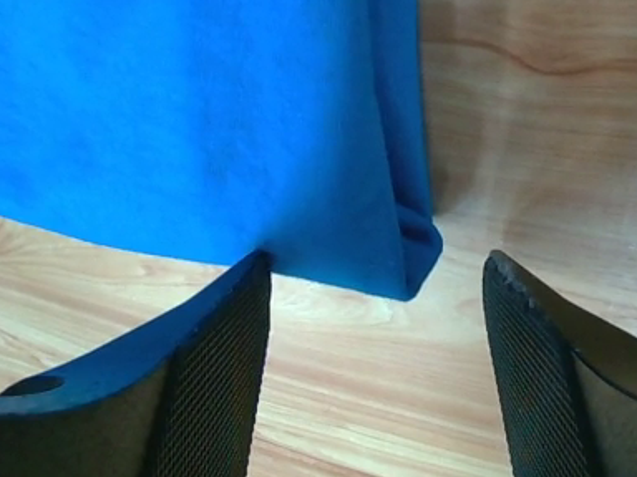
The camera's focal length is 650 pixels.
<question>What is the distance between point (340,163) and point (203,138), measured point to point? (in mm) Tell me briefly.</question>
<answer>Measured in 3D, the distance from point (340,163) to point (203,138) is 33 millimetres.</answer>
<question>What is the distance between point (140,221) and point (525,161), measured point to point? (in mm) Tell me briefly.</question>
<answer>Measured in 3D, the distance from point (140,221) to point (525,161) is 95 millimetres.</answer>
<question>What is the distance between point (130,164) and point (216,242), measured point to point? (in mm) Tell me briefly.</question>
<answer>Measured in 3D, the distance from point (130,164) to point (216,242) is 28 millimetres.</answer>
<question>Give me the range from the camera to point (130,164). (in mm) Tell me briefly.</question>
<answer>The depth of point (130,164) is 158 millimetres.</answer>
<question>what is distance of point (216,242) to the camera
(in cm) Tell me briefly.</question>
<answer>Along the camera's viewing axis, point (216,242) is 15.7 centimetres out.</answer>
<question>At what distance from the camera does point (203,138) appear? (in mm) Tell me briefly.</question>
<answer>The estimated depth of point (203,138) from the camera is 142 millimetres.</answer>
